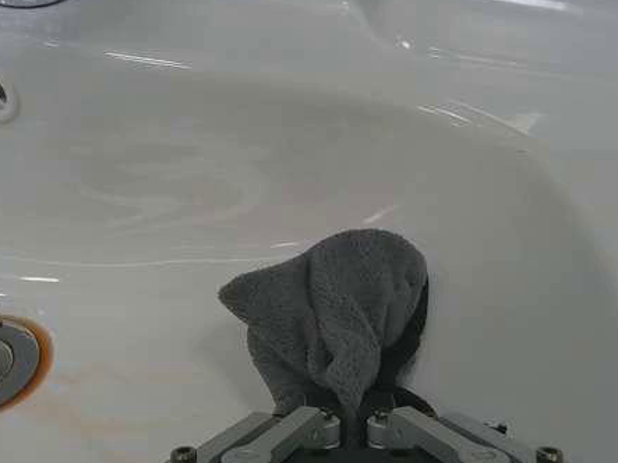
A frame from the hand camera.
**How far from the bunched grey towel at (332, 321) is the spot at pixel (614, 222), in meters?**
0.117 m.

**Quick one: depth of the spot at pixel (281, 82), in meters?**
0.269 m.

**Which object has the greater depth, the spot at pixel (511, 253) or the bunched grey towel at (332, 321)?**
The spot at pixel (511, 253).

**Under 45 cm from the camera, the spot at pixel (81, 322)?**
Yes.

